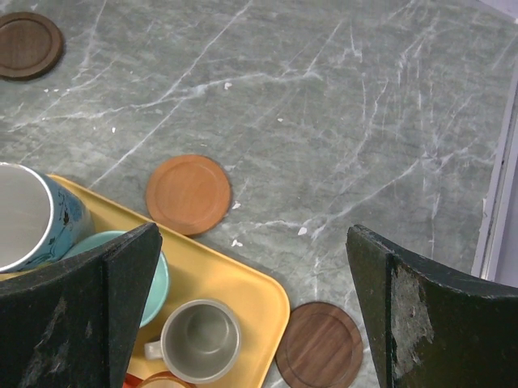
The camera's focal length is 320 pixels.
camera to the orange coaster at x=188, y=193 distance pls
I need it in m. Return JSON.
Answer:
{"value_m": 0.344}
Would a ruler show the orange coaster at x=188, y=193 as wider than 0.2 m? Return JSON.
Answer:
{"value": false}
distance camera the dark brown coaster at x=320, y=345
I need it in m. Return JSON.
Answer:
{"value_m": 0.320}
